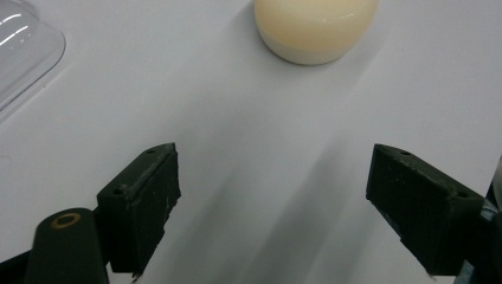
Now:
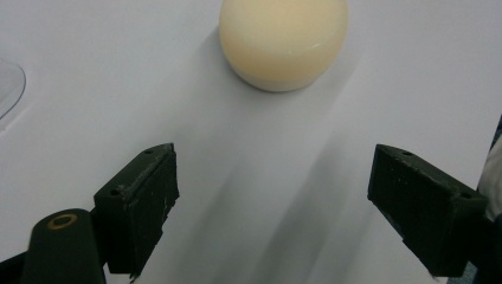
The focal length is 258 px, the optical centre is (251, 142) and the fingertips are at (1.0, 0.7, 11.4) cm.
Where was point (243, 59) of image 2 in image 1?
[275, 26]
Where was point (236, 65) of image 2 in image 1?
[267, 34]
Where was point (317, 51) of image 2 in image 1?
[350, 21]
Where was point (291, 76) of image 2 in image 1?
[321, 46]
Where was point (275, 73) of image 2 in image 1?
[306, 42]
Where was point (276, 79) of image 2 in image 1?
[306, 49]
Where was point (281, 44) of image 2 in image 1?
[315, 12]
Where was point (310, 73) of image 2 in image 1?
[340, 45]
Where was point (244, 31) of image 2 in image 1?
out of view
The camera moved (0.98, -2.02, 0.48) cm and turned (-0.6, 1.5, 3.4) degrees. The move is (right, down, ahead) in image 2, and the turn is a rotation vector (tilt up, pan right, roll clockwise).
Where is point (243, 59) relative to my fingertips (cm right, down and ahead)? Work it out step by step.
In image 1: (275, 26)
Lens distortion: small
Without the rotation = (275, 26) rotated by (0.6, -1.5, -3.4) degrees = (261, 22)
Parallax in y = 22 - 59 = -37 px
Pixels from centre = 22 - 142 = -120 px
Depth = (focal length × move down - pixels from centre × move ahead) / parallax = (258 × (-2.02) - (-120) × 0.48) / (-37) = (-521.16 - (-57.6)) / (-37) = -463.56 / (-37) = 12.5 cm
Right of the camera = (x - centre x) × depth / focal length = (243 - 251) × 12.5 / 258 = -0.4 cm
Down from the camera = (y - centre y) × depth / focal length = (59 - 142) × 12.5 / 258 = -4.0 cm
Offset = (right, down, depth) - fingertips = (-0.4, -4.0, 12.5) - (1.0, 0.7, 11.4) = (-1.4, -4.7, 1.1) cm
Between the fingers? no
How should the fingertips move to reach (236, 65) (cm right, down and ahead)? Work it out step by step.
In image 1: (267, 34)
Lens distortion: small
Without the rotation = (267, 34) rotated by (0.6, -1.5, -3.4) degrees = (254, 30)
Parallax in y = 30 - 65 = -35 px
Pixels from centre = 30 - 142 = -112 px
Depth = (focal length × move down - pixels from centre × move ahead) / parallax = (258 × (-2.02) - (-112) × 0.48) / (-35) = (-521.16 - (-53.76)) / (-35) = -467.4 / (-35) = 13.4 cm
Right of the camera = (x - centre x) × depth / focal length = (236 - 251) × 13.4 / 258 = -0.8 cm
Down from the camera = (y - centre y) × depth / focal length = (65 - 142) × 13.4 / 258 = -4.0 cm
Offset = (right, down, depth) - fingertips = (-0.8, -4.0, 13.4) - (1.0, 0.7, 11.4) = (-1.8, -4.7, 2.0) cm
Between the fingers? no
